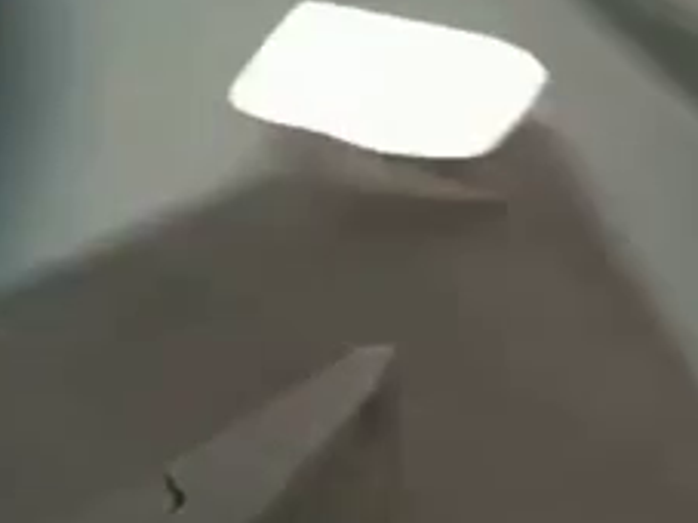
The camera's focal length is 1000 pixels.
Question: How far does pixel (668, 506) lie from the point of view of this shot in centimeters? Just the number.
Answer: 19.5

Question: Looking at this photo, what's the depth of pixel (204, 66) in centimeters? Just the number.
Answer: 24.2

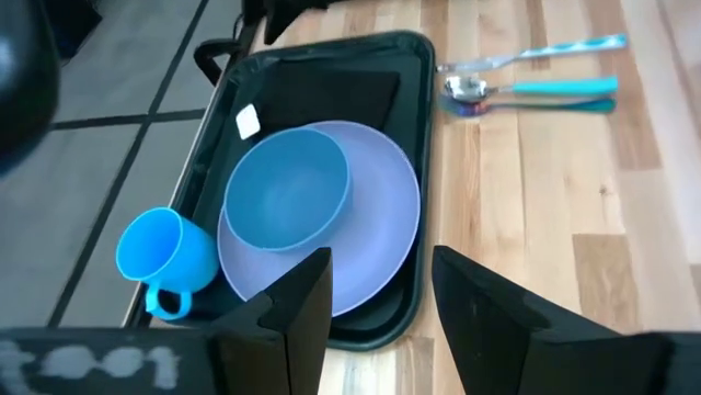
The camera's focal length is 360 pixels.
Question: How far does pixel (601, 214) lie from the point of view of this shot in centimeters? Just the number.
Answer: 35.7

Question: Looking at this photo, what's the depth of pixel (96, 75) in centimeters? Just the number.
Answer: 251.5

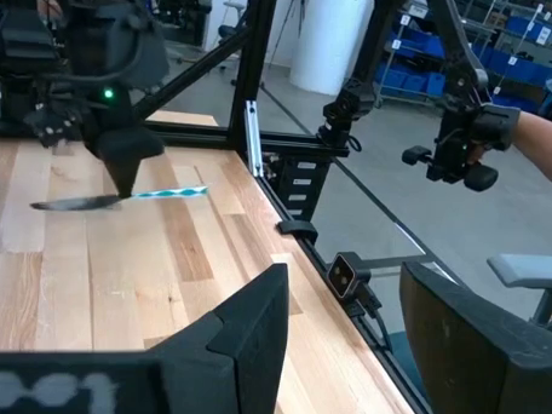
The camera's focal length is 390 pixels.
Question: How far does pixel (235, 96) lie from the point of view of this shot in centimeters? Just the number.
Answer: 76.8

Question: Looking at this photo, what's the depth of pixel (84, 126) in centimeters? Just the number.
Answer: 45.8

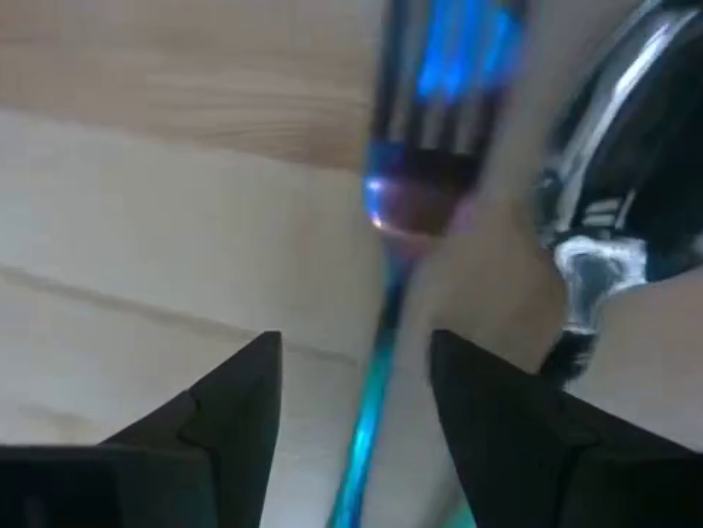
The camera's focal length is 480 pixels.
Question: How far does pixel (141, 260) lie from the point of view of this shot in centimeters? Just the number.
Answer: 11.8

Question: Looking at this photo, what's the depth of pixel (120, 125) in centimeters? Just the number.
Answer: 10.9

